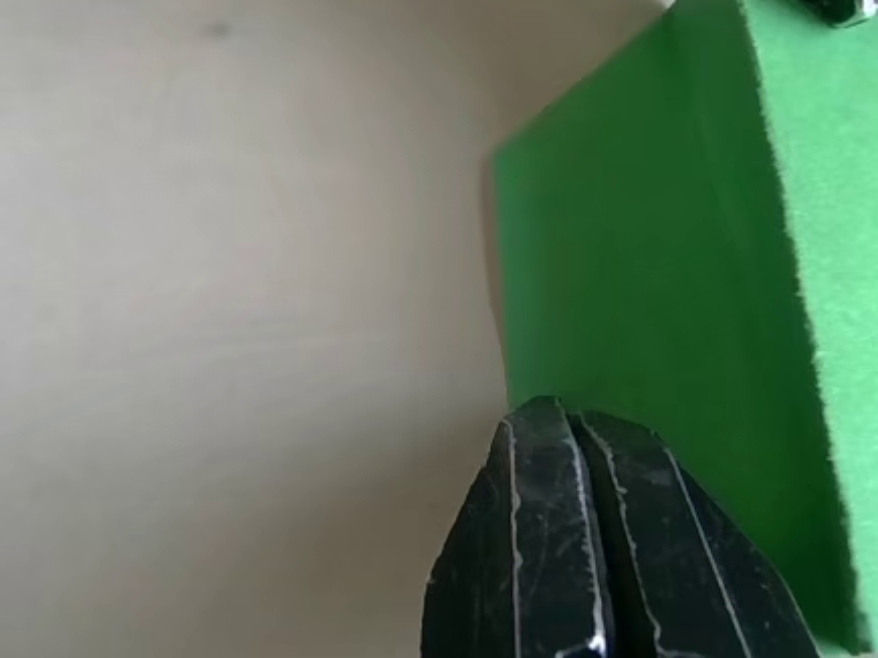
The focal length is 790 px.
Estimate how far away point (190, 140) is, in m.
0.113
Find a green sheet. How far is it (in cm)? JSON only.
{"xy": [784, 229], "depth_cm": 9.7}
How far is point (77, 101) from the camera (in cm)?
11.2
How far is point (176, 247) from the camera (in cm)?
10.7
